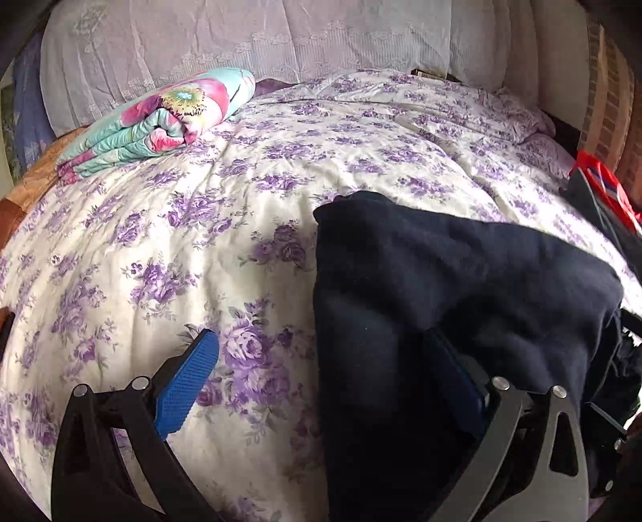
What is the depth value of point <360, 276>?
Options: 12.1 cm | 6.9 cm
12.1 cm

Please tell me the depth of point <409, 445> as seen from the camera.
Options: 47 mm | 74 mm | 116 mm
74 mm

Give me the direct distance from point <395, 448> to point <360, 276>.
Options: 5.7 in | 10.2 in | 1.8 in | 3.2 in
3.2 in

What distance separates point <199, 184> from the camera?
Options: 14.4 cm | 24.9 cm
24.9 cm

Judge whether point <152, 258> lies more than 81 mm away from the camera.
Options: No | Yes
Yes

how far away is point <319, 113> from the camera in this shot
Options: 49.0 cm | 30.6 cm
49.0 cm

